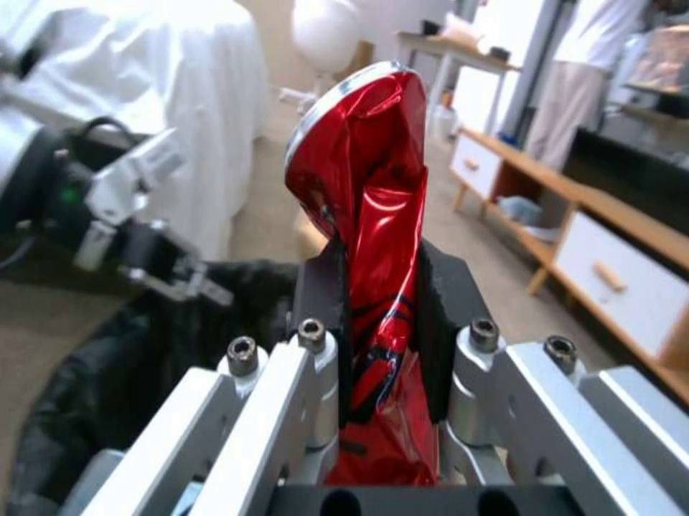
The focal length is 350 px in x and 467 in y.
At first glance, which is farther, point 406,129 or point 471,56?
point 471,56

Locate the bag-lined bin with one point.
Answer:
[144,345]

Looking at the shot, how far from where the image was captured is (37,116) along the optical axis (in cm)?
56.0

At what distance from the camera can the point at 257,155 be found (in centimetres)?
189.1

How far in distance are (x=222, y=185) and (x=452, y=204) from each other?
181.5 cm

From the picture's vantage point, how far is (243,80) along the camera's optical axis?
1.250m

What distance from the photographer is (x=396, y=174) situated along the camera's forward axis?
0.348ft

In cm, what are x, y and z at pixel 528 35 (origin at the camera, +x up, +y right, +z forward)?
(147.8, 162.7, 308.5)

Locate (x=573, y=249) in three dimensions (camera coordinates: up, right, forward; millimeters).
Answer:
(23, 895, 1365)

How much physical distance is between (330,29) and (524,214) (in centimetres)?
186.3

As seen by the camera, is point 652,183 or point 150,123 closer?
point 150,123

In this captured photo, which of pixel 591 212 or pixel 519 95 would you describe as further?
pixel 519 95

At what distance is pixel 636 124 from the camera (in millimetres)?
2327

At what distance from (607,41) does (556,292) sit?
1.272m

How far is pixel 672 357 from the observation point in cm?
101.0

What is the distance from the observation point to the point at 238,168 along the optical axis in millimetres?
1193

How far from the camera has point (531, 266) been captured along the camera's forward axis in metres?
1.832

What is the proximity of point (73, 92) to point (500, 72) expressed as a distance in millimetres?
2665

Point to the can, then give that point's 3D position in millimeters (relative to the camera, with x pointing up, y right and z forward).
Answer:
(367, 207), at (11, 7, 106)
